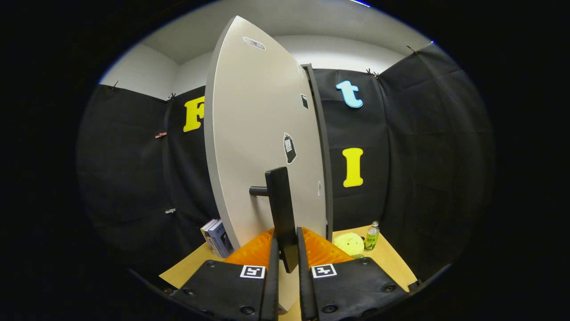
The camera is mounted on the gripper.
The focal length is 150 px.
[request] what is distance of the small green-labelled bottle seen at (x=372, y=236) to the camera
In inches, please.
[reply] 20.9 inches
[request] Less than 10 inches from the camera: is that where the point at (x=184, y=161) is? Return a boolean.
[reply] false
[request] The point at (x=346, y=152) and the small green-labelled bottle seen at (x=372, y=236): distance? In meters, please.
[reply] 0.627 meters
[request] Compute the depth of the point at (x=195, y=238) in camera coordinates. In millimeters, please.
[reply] 921 millimeters
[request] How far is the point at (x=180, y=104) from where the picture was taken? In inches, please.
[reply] 32.3 inches
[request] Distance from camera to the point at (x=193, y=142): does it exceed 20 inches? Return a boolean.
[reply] true
